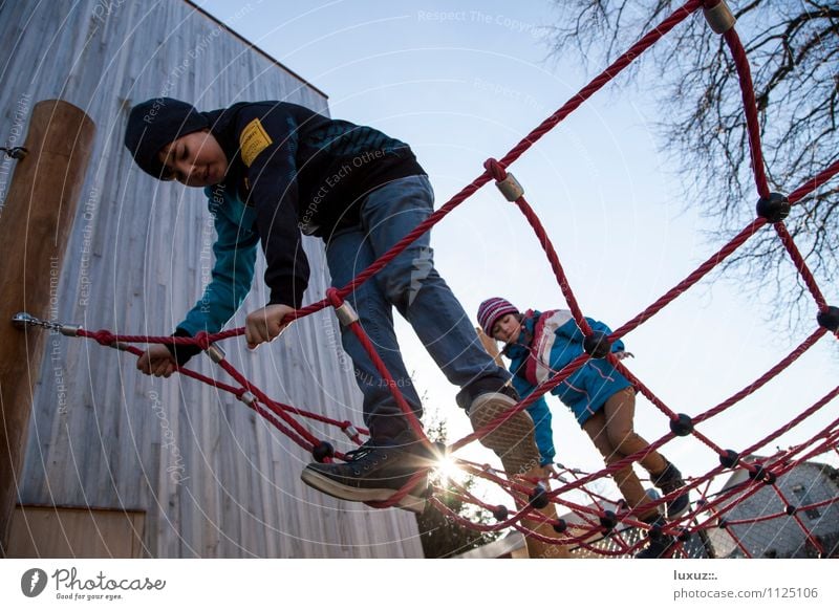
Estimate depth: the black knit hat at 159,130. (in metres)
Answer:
about 1.676 m
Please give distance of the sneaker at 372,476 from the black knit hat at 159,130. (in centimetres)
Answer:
about 87.9 cm
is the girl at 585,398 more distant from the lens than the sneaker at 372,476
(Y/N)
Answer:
Y
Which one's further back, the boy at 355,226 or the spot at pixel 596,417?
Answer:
the spot at pixel 596,417
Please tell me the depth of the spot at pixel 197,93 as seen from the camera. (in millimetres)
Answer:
about 3057 mm
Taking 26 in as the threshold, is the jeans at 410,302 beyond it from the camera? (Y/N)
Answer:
Y
